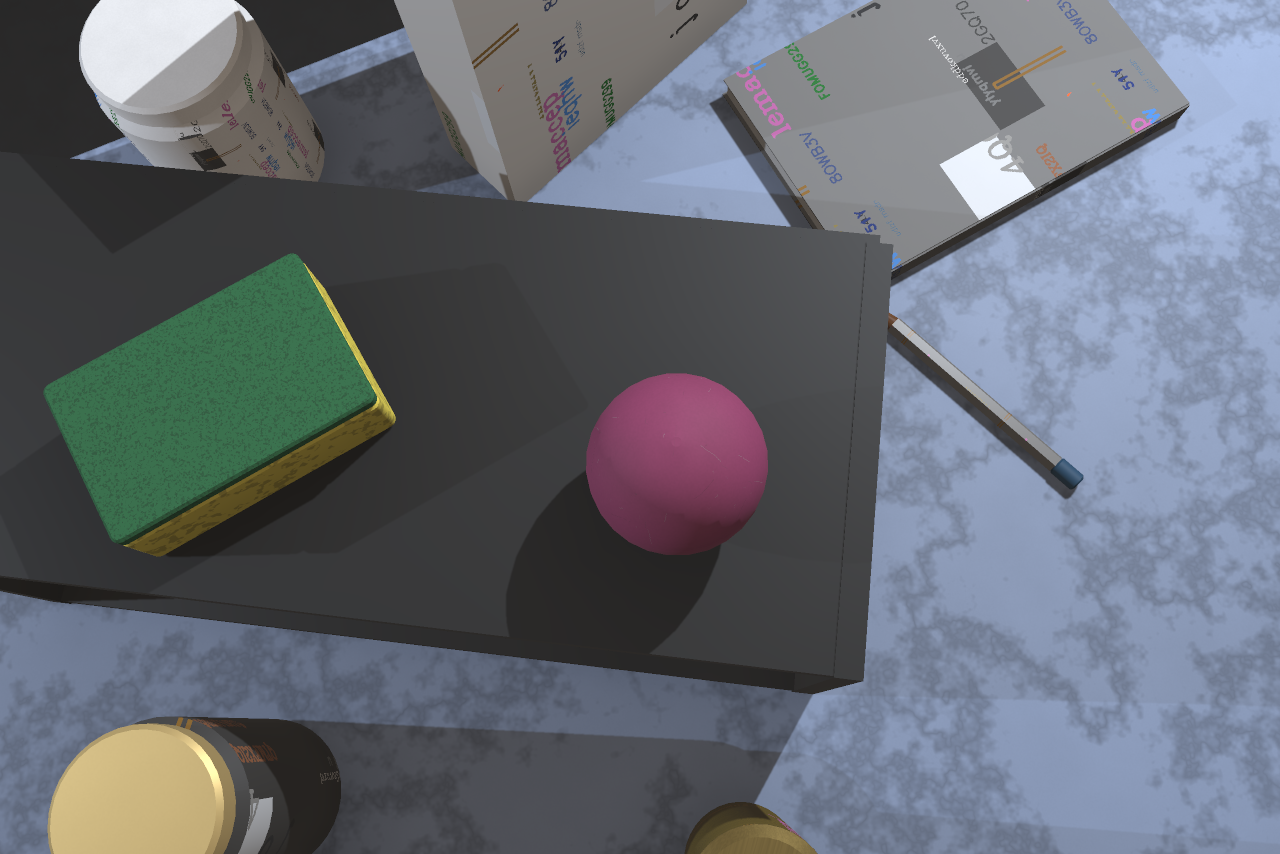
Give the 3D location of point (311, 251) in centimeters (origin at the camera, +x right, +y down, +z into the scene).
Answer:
(-12.8, -6.8, 43.8)

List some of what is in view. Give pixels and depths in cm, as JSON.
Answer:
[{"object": "book", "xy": [948, 113], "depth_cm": 59.7}, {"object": "ball", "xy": [677, 464], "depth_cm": 34.9}]

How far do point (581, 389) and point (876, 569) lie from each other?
0.208 m

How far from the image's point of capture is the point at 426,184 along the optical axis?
0.614 m

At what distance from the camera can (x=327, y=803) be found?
0.507 metres

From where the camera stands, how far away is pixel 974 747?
528 millimetres

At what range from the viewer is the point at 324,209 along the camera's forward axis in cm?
44.2

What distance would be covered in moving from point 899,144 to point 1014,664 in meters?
0.271

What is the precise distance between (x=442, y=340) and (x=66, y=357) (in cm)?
14.4

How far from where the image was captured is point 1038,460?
1.829ft

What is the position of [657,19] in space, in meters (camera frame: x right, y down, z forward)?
(0.009, -0.206, 0.569)

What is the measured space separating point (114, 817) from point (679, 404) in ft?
0.818

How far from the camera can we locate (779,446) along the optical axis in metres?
0.411

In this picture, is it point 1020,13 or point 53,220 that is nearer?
point 53,220

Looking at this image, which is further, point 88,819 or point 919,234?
point 919,234

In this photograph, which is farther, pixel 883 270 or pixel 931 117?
pixel 931 117

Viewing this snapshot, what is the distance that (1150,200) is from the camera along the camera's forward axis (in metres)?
0.597

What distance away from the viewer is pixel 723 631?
0.395 meters
